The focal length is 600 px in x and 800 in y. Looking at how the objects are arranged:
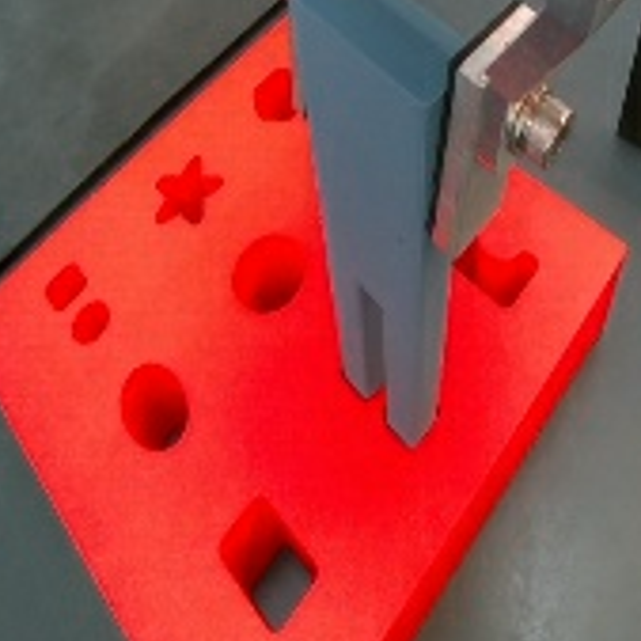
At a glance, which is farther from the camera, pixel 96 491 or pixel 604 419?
pixel 604 419

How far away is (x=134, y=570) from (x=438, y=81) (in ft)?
0.615

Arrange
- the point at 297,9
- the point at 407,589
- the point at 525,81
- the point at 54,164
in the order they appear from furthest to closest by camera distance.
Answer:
the point at 54,164
the point at 407,589
the point at 297,9
the point at 525,81

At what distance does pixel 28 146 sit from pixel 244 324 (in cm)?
20.2

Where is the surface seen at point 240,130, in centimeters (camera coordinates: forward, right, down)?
(32.6, -4.4, -7.9)

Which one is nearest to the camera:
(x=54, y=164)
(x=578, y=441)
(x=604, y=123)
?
(x=578, y=441)

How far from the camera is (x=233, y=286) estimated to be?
28.5cm

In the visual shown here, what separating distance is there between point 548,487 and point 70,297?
0.247 meters

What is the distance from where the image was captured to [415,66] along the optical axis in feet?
0.368

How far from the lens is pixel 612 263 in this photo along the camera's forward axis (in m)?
0.253

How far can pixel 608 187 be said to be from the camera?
0.330 metres

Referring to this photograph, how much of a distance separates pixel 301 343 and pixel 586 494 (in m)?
0.138

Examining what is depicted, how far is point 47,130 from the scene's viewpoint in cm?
38.2

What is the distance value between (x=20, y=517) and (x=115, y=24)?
0.785ft

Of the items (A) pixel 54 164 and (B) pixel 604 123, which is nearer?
(B) pixel 604 123

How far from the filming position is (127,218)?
31.3 centimetres

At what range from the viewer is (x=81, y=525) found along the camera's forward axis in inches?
9.67

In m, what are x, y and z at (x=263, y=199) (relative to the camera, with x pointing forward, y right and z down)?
(0.302, -0.029, -0.047)

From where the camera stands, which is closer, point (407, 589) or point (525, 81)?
point (525, 81)

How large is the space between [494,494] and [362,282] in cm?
11.8

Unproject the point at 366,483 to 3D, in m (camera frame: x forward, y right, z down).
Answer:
(0.233, 0.018, 0.047)

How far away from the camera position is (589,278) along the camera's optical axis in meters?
0.252

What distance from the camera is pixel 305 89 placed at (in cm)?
14.3
